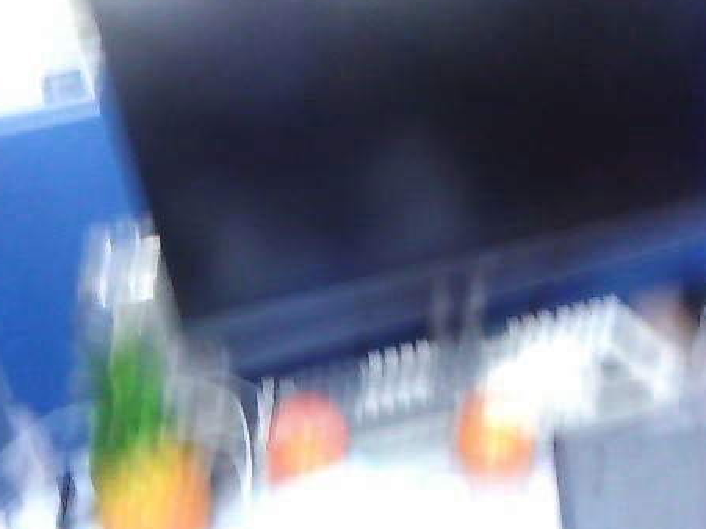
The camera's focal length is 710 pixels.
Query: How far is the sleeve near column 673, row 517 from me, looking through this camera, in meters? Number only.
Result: 0.528
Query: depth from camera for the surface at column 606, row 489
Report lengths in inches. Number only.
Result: 22.4
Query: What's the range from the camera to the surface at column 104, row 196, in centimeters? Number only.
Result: 75.0
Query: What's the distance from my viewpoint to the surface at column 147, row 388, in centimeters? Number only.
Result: 60.9
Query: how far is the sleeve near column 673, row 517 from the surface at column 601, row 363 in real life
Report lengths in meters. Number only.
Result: 0.234
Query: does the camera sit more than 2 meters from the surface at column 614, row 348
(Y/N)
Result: N
